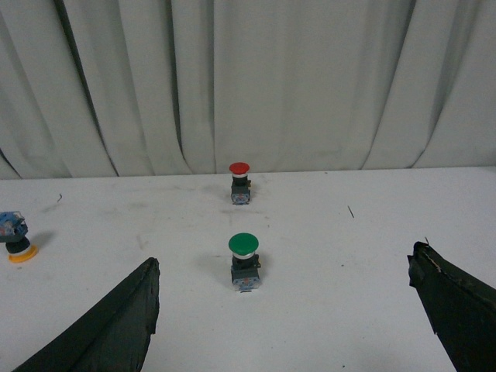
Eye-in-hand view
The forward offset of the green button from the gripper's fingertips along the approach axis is 23.1 cm.
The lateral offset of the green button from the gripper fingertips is 1.5 cm to the left.
